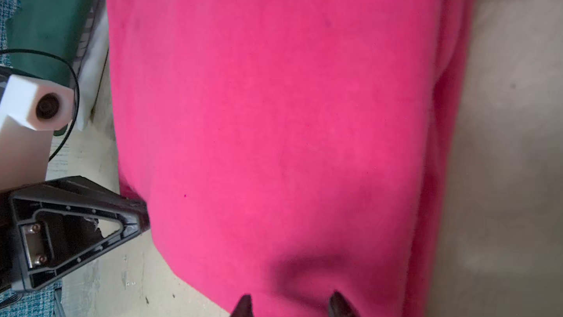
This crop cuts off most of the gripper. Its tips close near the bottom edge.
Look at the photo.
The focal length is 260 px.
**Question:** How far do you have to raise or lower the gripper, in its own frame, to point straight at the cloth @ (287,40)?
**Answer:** 3.2 in up.

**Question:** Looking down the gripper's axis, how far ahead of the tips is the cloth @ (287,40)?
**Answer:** Approximately 1.2 in.

